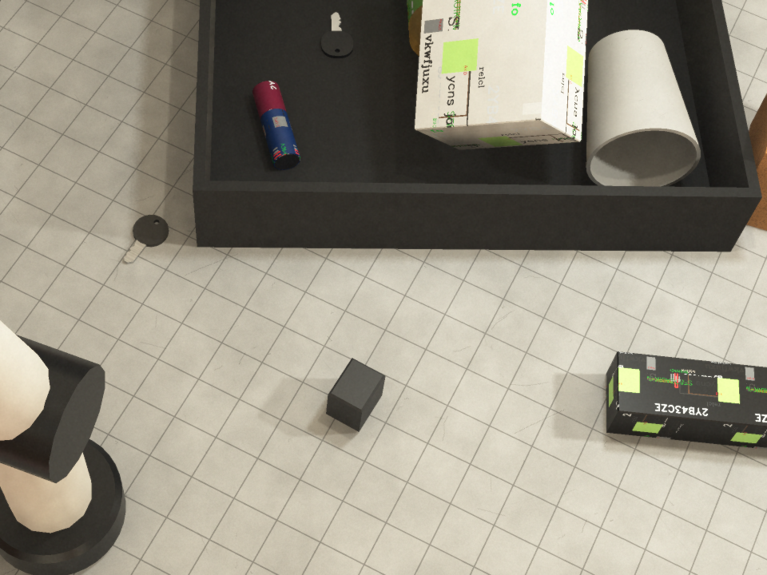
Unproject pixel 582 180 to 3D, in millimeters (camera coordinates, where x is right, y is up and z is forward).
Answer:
(153, 83, 1052)

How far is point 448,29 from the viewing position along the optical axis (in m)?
0.97

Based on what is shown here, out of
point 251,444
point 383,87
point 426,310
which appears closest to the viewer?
point 251,444

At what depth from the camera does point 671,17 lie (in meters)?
1.14

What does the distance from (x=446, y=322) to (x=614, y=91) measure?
0.21 meters

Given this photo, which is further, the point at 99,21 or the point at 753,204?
the point at 99,21

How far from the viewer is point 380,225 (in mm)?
983

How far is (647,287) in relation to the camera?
39.86 inches

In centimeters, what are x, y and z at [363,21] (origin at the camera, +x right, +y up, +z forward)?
(-1.6, 21.7, 111.4)

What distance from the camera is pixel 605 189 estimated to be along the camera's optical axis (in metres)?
0.96

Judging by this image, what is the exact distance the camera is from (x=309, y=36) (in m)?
1.10

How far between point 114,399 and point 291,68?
312 millimetres

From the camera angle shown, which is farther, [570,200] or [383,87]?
[383,87]

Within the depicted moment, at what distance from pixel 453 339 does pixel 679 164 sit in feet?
0.74

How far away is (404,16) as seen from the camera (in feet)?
3.67

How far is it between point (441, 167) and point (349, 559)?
1.044ft

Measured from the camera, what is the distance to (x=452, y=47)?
38.15 inches

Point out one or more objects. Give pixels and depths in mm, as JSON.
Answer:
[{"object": "key", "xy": [147, 235], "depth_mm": 998}, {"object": "block", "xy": [355, 394], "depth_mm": 914}]
